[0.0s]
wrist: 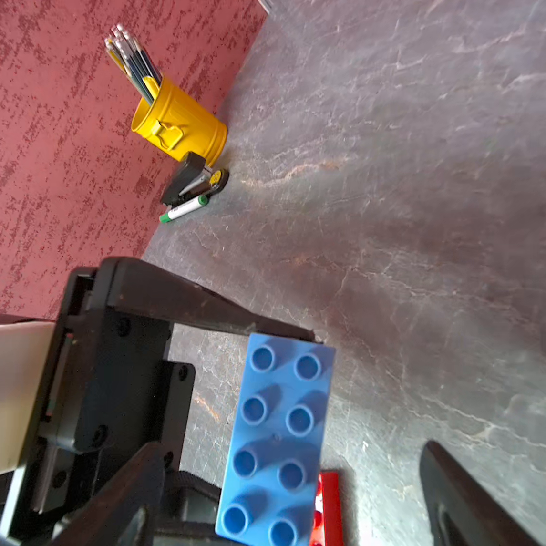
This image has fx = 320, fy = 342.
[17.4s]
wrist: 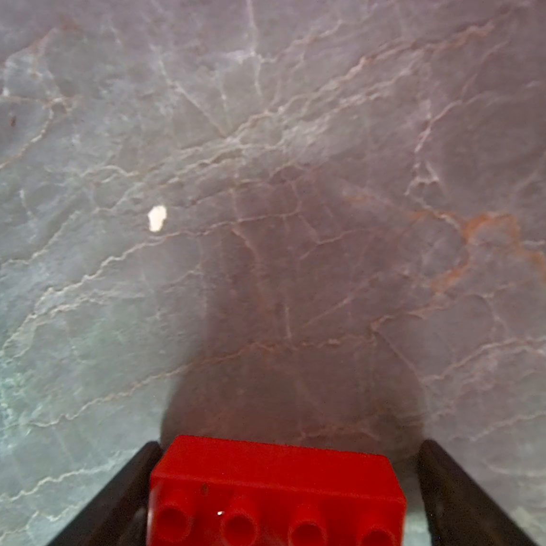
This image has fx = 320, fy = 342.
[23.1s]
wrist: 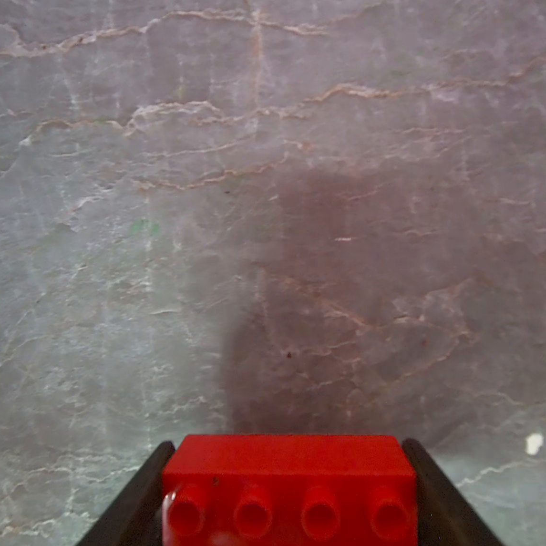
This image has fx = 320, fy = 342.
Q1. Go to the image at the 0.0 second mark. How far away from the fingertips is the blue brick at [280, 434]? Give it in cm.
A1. around 1.3 cm

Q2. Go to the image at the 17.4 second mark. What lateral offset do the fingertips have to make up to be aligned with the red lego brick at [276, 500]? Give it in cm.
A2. 0.3 cm to the left

